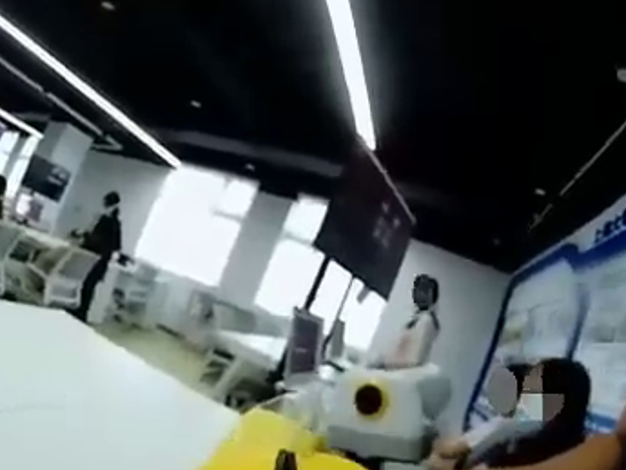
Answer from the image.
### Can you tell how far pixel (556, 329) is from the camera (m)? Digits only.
2.43

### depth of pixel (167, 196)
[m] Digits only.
5.43

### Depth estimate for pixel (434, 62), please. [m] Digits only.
2.26

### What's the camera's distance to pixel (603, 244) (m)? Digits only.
2.10

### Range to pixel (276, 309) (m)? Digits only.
4.70

